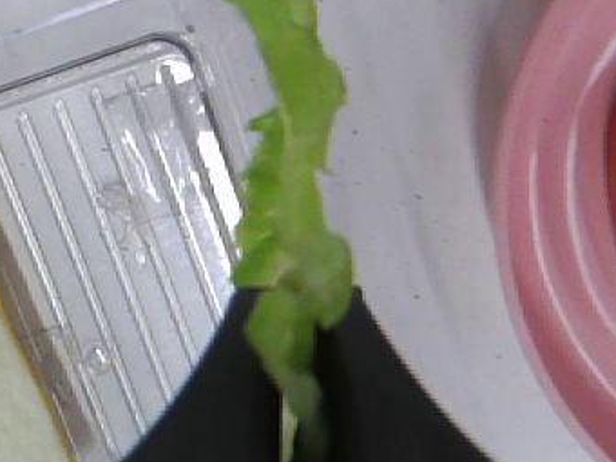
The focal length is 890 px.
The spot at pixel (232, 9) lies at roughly 24 cm from the camera.
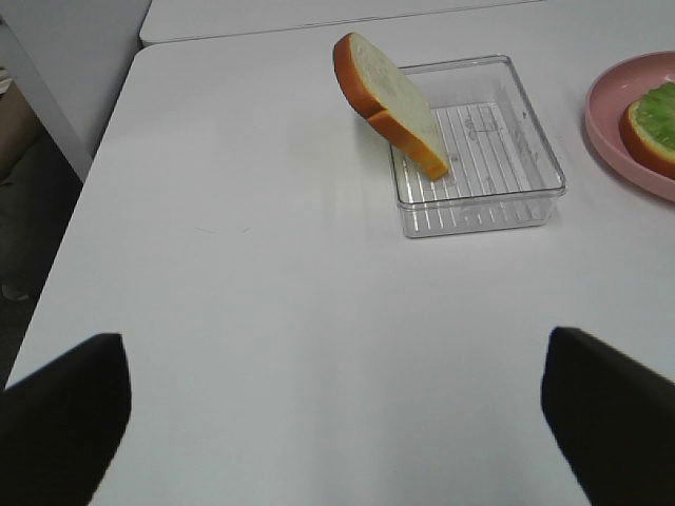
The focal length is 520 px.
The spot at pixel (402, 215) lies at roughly 44 cm from the camera.
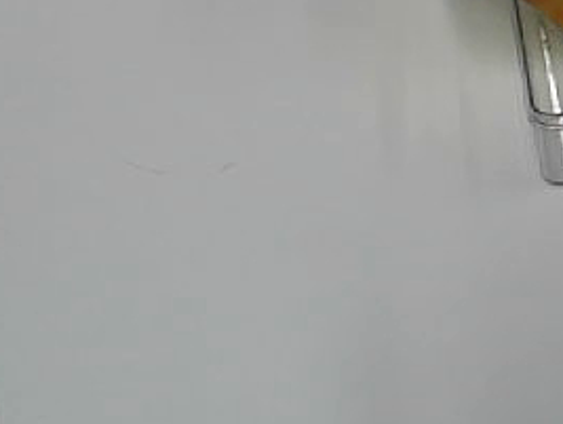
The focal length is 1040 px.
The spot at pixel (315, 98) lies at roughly 49 cm from the camera.
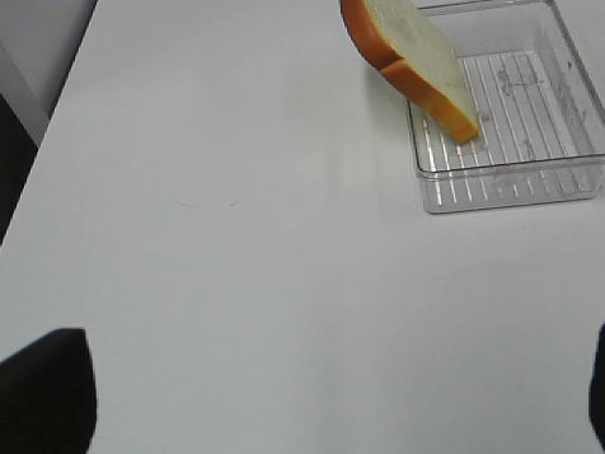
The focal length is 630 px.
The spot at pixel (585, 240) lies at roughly 41 cm from the camera.
